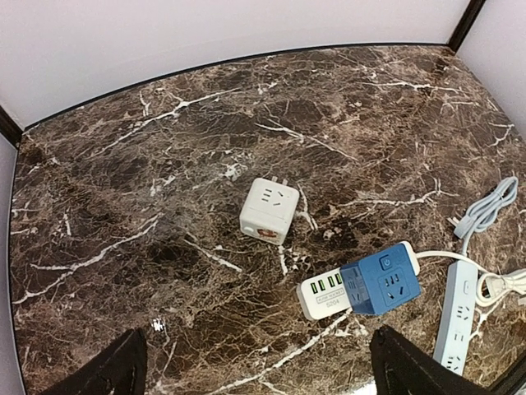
Question: If I'm looking through this camera, how far away is the blue cube socket in centimeters?
Answer: The distance between the lens and the blue cube socket is 25 cm.

Question: If I'm looking through this camera, how far away is the white cube adapter near column 269, row 207 in centimeters?
Answer: The distance between the lens and the white cube adapter near column 269, row 207 is 32 cm.

Question: If I'm looking through this camera, how far away is the power strip near column 452, row 345 in centimeters?
Answer: The distance between the lens and the power strip near column 452, row 345 is 27 cm.

Question: will need to grip the white cube adapter near column 269, row 207, how wide is it
Answer in centimeters.
Answer: The estimated width of the white cube adapter near column 269, row 207 is 6 cm.

